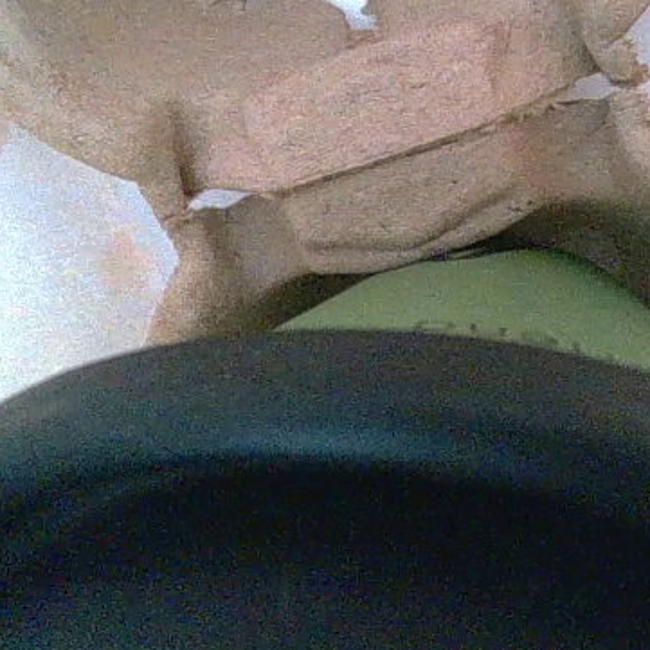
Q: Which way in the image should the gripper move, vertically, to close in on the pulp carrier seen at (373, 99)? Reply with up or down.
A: up
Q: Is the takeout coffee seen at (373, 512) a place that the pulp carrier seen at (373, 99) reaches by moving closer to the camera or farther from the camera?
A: closer
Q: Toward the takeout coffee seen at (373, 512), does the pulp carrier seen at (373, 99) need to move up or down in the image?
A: down
